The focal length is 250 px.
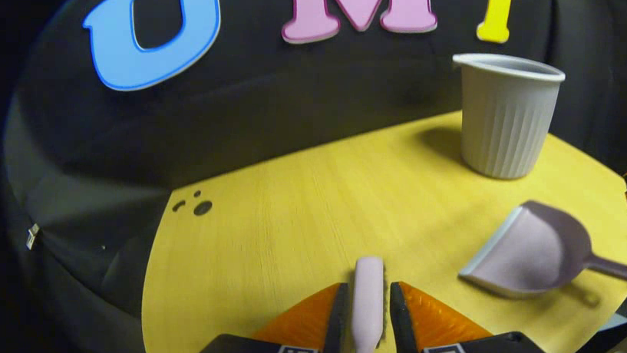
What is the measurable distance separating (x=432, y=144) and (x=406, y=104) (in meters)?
0.146

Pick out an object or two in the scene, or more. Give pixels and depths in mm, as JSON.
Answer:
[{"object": "small pale pink broom", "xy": [367, 324], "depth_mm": 171}, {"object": "yellow tabletop", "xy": [301, 217], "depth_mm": 446}, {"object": "bin", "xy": [508, 117], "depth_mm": 298}, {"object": "dustpan", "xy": [535, 255], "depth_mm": 229}]

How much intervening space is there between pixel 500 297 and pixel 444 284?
0.086 metres

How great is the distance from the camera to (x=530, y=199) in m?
0.322

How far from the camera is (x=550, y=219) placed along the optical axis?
255mm

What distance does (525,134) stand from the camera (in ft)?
0.985

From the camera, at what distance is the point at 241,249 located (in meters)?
0.411

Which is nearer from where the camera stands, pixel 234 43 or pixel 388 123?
pixel 234 43

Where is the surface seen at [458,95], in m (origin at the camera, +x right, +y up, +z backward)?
(0.415, 0.276, -0.592)

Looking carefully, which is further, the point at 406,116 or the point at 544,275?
the point at 406,116

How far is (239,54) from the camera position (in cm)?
44.9

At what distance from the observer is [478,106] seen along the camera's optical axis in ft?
1.102

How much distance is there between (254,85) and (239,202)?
0.957 ft

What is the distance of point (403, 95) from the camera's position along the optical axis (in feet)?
1.889

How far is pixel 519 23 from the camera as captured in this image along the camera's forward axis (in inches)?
16.85

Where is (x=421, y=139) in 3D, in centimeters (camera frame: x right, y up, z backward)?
(27.3, 11.0, -57.5)

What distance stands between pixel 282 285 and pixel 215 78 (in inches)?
18.70

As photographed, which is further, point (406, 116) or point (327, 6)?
point (406, 116)
